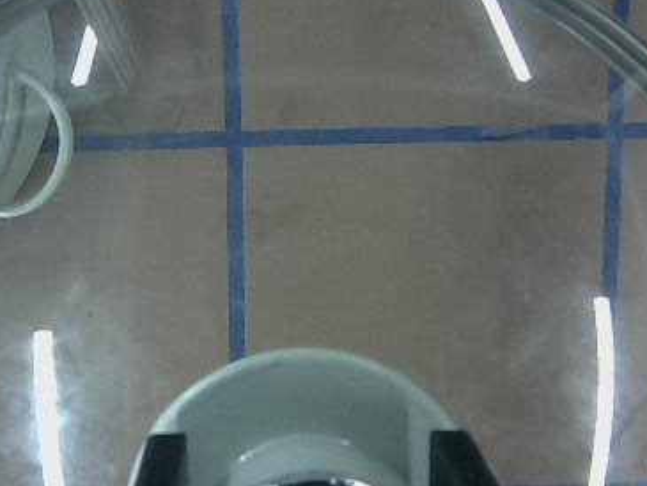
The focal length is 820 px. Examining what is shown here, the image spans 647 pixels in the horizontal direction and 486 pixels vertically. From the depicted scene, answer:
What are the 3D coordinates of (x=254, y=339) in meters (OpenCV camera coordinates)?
(-0.044, 0.061, 0.525)

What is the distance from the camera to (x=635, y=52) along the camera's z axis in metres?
0.186

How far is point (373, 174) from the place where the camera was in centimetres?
51.2

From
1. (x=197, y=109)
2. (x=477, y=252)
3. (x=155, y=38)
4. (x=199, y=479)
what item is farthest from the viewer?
(x=477, y=252)

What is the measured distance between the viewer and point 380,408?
15.6cm

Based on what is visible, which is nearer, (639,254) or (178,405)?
(178,405)

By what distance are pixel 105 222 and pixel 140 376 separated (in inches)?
3.81

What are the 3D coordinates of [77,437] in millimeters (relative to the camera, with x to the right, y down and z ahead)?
(-149, 117, 497)

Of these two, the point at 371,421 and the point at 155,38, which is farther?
the point at 155,38

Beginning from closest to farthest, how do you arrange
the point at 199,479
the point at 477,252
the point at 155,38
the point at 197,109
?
the point at 199,479, the point at 155,38, the point at 197,109, the point at 477,252

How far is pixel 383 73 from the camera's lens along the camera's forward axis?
0.487 m

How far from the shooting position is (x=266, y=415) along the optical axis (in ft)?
0.501

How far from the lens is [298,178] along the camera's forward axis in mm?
507

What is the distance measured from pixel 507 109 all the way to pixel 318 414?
38.8 centimetres

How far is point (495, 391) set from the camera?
1.735 feet

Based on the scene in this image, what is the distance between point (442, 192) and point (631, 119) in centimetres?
12.2

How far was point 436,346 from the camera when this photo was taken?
0.526 meters

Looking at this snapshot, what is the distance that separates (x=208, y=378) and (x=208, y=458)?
0.054ft

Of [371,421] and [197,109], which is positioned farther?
[197,109]

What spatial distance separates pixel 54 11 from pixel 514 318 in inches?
15.94

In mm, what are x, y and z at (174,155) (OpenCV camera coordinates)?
(-91, -54, 496)

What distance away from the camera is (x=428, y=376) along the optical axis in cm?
52.5

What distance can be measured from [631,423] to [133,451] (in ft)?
1.020
